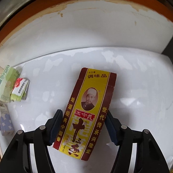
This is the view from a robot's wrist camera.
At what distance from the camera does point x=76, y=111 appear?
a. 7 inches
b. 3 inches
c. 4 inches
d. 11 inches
c. 4 inches
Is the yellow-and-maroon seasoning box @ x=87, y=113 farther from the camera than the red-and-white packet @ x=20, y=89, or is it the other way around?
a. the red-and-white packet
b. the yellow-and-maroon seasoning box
a. the red-and-white packet
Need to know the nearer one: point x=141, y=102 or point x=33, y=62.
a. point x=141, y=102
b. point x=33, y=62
a. point x=141, y=102
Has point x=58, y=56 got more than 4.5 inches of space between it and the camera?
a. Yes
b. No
a. Yes
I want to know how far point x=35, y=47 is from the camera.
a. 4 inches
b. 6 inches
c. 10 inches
b. 6 inches
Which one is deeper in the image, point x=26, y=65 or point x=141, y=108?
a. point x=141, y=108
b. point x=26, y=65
b. point x=26, y=65
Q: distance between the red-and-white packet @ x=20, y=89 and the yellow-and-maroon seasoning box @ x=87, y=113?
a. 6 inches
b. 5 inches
a. 6 inches
